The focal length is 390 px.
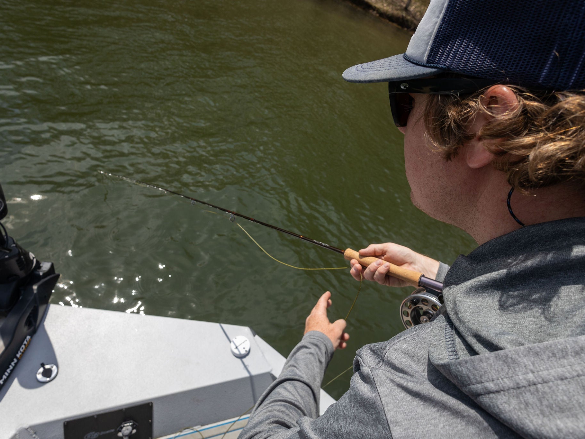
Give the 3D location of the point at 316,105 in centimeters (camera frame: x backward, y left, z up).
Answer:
(-972, -60, 284)

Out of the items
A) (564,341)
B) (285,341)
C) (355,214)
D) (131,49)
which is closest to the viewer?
(564,341)

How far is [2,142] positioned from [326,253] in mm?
5029

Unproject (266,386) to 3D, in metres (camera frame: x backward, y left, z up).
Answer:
(-2.80, 0.18, -1.19)

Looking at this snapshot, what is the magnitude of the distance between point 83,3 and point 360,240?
10.5 meters

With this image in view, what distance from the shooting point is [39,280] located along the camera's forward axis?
2.78 m

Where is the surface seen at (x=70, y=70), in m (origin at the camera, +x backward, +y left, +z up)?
(-8.01, 4.48, 3.00)

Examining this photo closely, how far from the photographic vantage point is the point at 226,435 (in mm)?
2657

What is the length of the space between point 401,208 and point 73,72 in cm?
703

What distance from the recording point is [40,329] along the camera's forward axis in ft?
8.62

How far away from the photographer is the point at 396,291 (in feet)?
17.3

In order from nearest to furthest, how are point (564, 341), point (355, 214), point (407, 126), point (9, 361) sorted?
point (564, 341) < point (407, 126) < point (9, 361) < point (355, 214)

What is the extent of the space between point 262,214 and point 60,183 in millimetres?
2764

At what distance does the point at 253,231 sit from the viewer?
5.44 m

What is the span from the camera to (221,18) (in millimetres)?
12988

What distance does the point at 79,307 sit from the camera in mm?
2796

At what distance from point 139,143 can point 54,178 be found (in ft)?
5.10

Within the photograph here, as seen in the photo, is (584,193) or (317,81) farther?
(317,81)

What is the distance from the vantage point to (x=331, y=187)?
704cm

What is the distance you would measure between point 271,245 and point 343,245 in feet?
4.04

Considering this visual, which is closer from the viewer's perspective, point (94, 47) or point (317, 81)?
point (94, 47)

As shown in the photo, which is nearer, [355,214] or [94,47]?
[355,214]

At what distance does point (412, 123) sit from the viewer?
49.9 inches
